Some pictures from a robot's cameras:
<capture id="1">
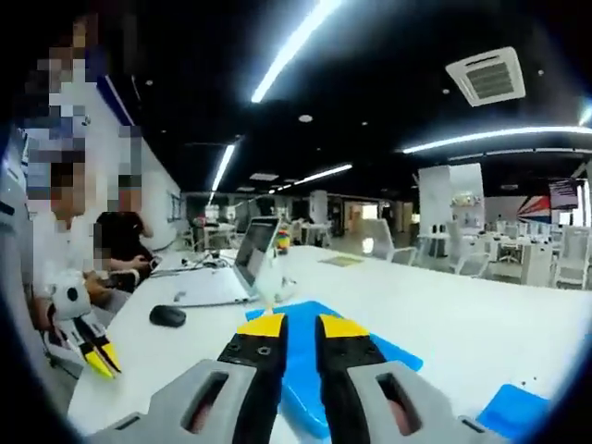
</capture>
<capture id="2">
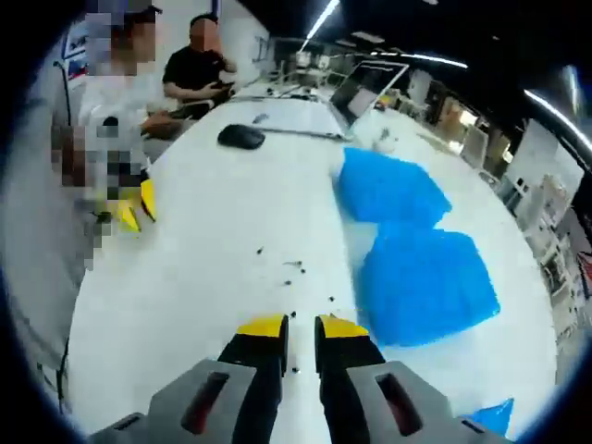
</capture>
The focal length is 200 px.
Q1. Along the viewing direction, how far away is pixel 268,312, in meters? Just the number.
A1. 0.16

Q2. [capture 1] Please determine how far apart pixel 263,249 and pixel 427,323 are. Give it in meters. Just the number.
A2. 0.50

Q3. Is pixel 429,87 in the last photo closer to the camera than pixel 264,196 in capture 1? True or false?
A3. true

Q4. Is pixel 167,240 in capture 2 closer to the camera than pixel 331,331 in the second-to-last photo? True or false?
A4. false

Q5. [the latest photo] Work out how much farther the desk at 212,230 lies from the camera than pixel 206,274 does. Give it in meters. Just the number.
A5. 0.04

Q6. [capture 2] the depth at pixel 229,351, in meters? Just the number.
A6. 0.07

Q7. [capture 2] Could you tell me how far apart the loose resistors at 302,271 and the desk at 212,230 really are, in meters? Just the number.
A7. 0.11

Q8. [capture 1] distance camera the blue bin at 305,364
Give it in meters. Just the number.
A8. 0.22

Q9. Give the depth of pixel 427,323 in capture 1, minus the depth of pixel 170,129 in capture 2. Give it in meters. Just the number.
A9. -0.21

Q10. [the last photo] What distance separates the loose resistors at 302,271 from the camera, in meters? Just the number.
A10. 0.19

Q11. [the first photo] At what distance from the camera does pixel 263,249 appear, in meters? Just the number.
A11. 0.57

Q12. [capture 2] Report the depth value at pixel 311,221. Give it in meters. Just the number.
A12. 0.24

